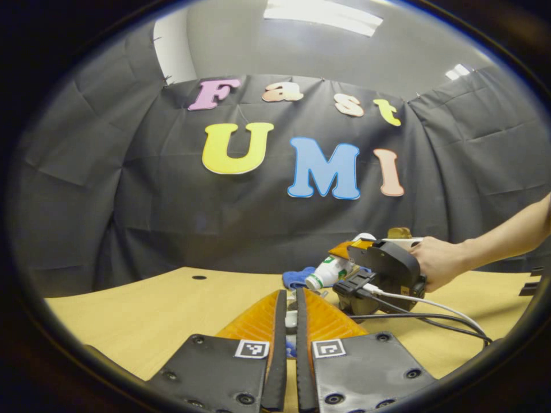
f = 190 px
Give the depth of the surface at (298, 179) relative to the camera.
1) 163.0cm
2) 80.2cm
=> 2)
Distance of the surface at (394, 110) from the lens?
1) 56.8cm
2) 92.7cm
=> 2)
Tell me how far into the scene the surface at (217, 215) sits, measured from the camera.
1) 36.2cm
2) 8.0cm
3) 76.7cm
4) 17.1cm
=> 3)
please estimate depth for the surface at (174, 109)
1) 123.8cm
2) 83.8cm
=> 2)
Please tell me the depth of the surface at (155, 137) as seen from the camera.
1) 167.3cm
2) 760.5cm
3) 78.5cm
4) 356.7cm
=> 3)
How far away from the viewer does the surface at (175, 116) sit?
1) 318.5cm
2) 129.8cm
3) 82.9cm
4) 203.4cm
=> 3)
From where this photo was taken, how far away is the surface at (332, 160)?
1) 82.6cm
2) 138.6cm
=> 1)
